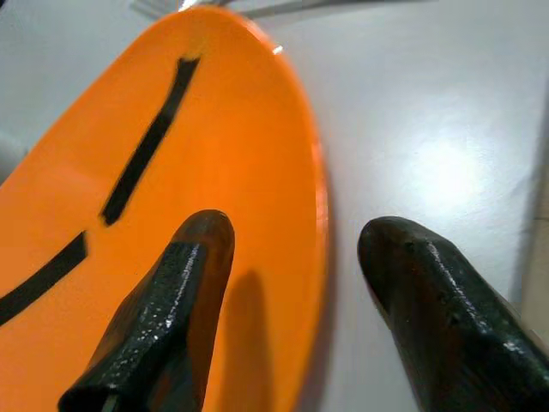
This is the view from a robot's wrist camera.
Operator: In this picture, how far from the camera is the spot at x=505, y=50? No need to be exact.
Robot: Roughly 0.11 m
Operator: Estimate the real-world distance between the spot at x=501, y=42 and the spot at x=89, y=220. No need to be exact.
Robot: Roughly 0.19 m
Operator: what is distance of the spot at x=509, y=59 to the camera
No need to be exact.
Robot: Roughly 0.11 m
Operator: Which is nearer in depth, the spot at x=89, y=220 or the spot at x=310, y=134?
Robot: The spot at x=310, y=134
